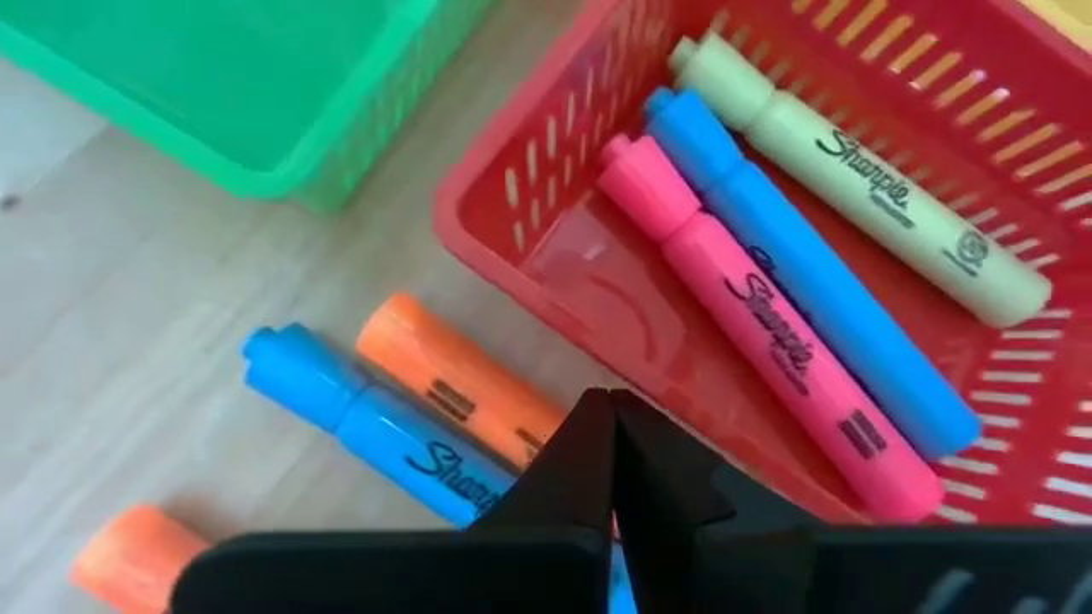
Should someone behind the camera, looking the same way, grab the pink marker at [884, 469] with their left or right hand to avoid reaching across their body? right
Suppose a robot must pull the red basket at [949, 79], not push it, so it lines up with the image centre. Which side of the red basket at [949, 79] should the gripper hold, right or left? left
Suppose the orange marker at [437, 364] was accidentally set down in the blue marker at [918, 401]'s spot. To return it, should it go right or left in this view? left
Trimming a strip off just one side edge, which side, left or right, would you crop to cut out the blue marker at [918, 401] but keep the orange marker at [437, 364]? right
